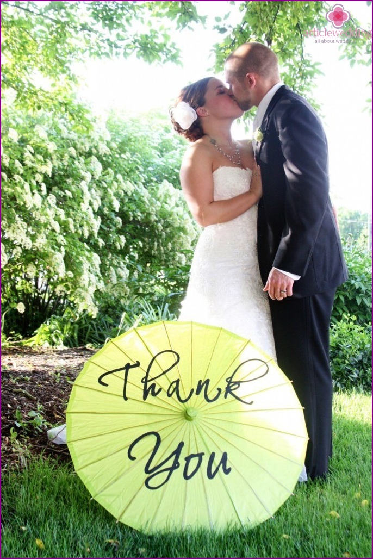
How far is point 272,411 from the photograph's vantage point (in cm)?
220

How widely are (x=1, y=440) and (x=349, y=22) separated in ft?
12.4

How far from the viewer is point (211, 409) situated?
2.16 metres

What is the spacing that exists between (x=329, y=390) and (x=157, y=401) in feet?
3.17

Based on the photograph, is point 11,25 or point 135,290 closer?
point 11,25

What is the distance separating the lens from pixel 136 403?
216 cm

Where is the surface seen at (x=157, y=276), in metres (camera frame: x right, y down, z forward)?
(-0.41, -0.04, 7.38)

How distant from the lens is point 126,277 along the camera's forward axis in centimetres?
732

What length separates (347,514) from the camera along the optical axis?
2.17 meters

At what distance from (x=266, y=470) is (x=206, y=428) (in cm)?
29

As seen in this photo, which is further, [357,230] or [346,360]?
[357,230]

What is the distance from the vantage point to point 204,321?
2797 millimetres

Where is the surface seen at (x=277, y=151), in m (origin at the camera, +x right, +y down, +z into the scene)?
(0.45, -0.64, 2.62)

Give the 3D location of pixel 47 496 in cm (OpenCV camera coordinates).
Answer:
(-63, 99, 239)

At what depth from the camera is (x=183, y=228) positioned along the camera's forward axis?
8.17 metres

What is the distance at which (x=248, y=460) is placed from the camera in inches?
82.7

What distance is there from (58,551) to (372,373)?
312 cm

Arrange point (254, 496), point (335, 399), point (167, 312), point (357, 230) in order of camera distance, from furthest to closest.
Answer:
point (357, 230) → point (167, 312) → point (335, 399) → point (254, 496)

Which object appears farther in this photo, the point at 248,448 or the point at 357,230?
the point at 357,230

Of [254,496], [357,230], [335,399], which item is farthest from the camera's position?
[357,230]

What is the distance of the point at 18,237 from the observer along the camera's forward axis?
546cm

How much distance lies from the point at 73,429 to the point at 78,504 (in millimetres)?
403

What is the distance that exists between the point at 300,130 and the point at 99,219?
15.1 feet
